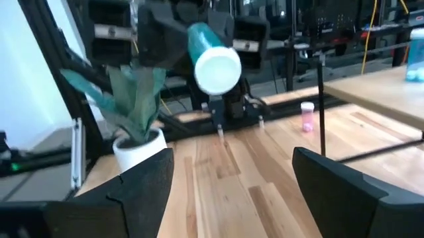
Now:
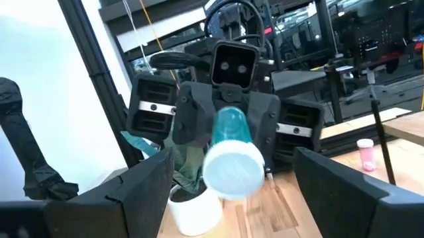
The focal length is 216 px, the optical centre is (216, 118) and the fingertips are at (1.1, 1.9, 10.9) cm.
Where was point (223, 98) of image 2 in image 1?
[181, 19]
